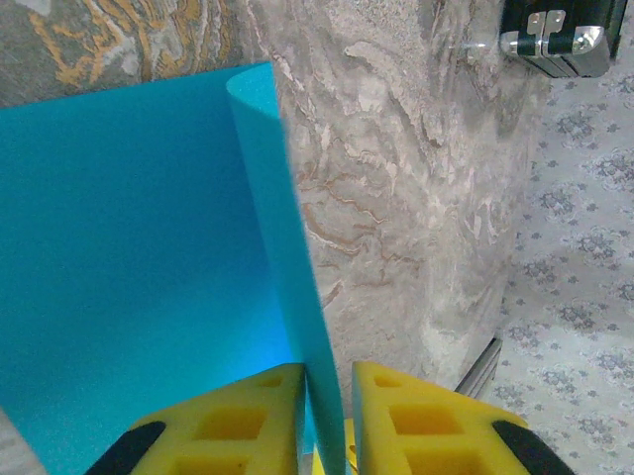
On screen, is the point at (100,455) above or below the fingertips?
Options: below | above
below
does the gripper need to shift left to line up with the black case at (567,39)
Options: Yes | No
No
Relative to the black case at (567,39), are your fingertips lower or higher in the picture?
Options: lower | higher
lower
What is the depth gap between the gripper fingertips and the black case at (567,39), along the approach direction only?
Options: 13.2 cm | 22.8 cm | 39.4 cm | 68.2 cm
22.8 cm
